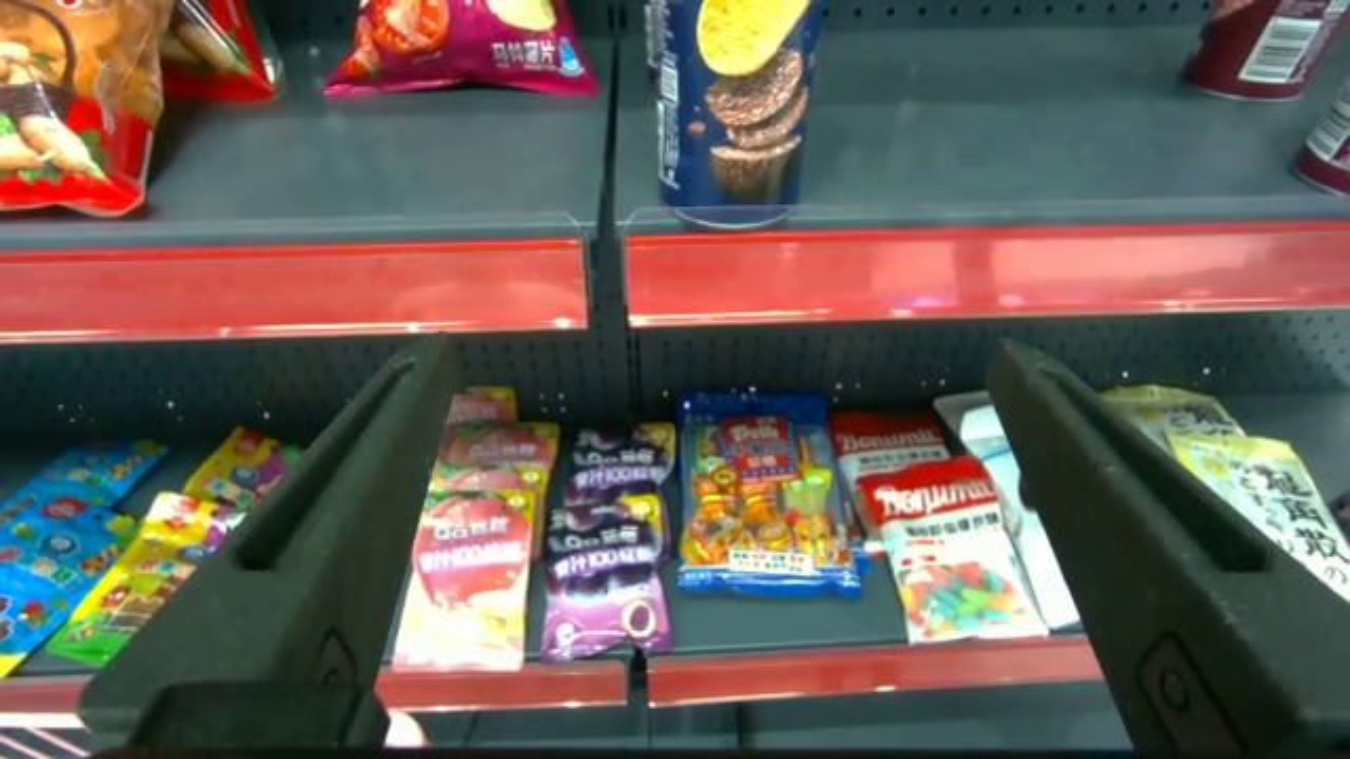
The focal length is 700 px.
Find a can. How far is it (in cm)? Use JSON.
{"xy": [739, 53], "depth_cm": 25.5}
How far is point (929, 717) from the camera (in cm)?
69.6
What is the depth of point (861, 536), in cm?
65.5
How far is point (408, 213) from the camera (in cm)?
31.2
